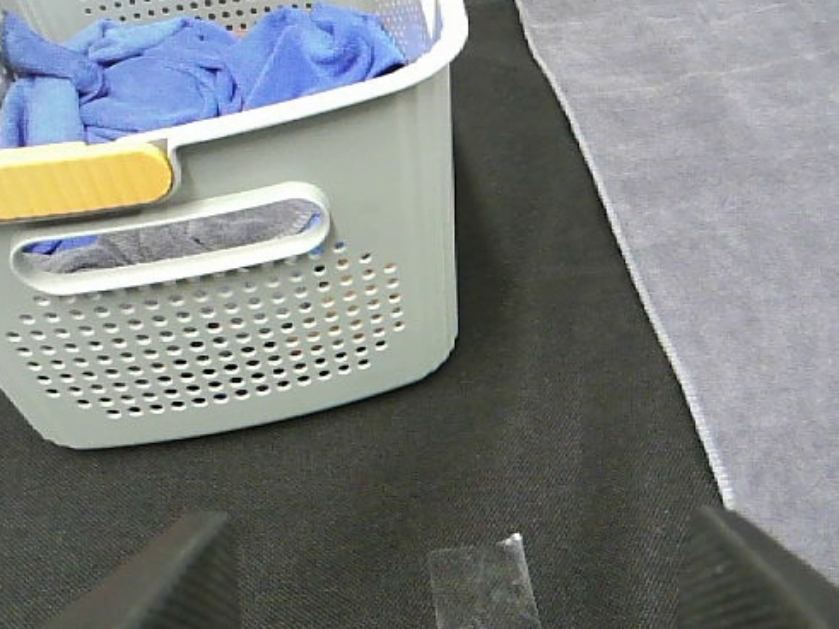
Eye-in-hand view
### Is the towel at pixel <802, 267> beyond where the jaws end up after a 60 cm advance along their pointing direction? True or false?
false

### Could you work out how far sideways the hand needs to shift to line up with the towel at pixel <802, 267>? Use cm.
21 cm to the right

